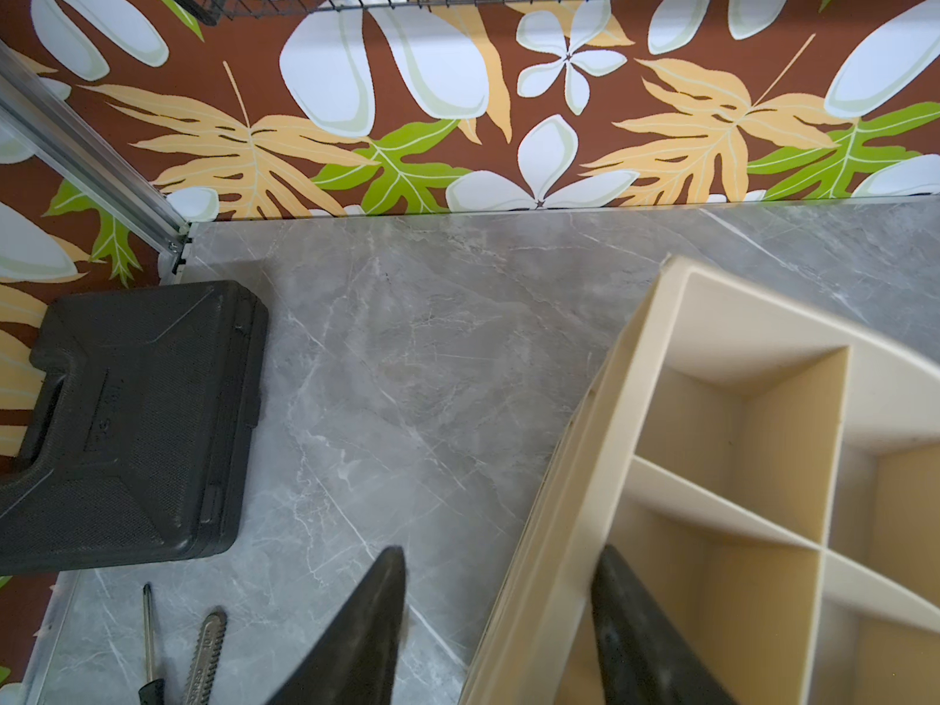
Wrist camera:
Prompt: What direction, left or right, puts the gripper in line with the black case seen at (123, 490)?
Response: left

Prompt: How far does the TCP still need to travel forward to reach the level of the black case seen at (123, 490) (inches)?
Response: 6.7 inches

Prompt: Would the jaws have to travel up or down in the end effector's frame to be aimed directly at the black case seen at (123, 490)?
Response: down

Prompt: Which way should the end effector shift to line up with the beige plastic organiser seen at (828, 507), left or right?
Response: right

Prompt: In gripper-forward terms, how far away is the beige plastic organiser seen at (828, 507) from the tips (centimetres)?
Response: 2.7 centimetres

